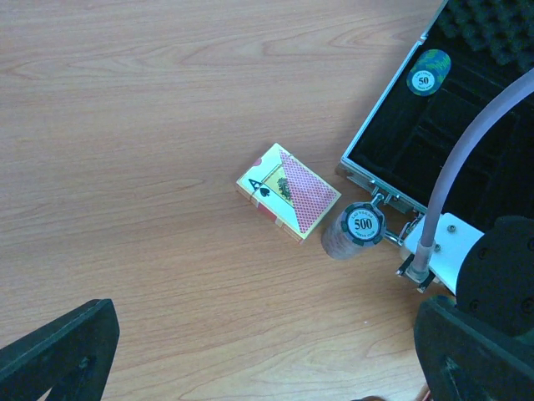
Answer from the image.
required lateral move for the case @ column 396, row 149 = Right
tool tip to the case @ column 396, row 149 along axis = 11 in
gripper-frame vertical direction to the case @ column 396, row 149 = Down
